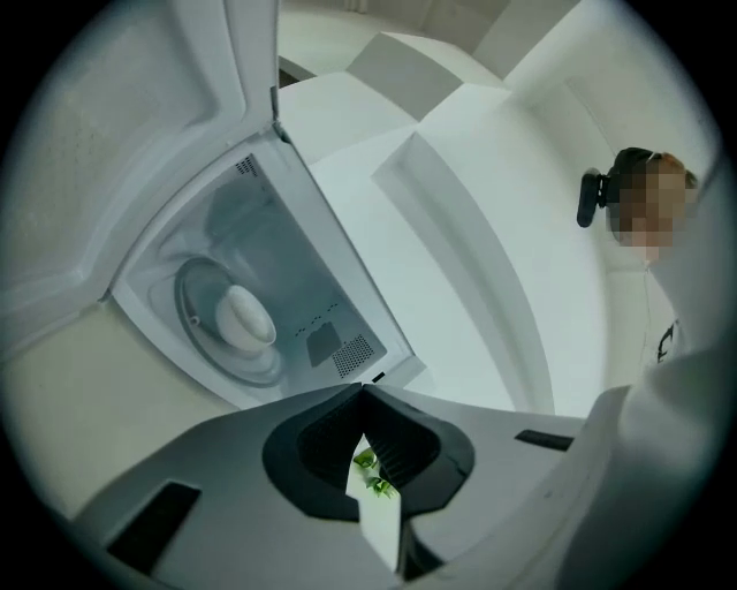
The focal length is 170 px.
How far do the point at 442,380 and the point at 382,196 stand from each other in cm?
70.5

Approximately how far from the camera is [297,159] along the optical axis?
11.9 cm

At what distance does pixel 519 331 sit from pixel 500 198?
21.25 inches

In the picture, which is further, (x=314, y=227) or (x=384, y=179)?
(x=384, y=179)

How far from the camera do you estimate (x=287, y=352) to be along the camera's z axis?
34.3cm

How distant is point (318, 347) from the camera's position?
32.6 centimetres

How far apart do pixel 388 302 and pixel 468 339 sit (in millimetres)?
360

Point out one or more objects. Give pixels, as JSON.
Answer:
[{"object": "glass turntable", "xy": [202, 346]}]

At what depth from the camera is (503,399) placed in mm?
657

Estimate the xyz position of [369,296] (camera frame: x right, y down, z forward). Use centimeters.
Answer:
(0.2, 0.2, 19.4)

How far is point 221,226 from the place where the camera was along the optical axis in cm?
25.5

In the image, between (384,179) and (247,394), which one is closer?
(247,394)

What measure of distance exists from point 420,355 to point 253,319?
20.47 inches

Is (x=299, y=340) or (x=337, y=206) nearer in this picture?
(x=299, y=340)

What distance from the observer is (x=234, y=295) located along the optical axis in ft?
0.66

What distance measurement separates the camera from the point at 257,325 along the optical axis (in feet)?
0.76

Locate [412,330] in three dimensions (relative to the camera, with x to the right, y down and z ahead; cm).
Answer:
(15.2, 11.8, 56.4)

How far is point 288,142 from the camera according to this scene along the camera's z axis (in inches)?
4.33
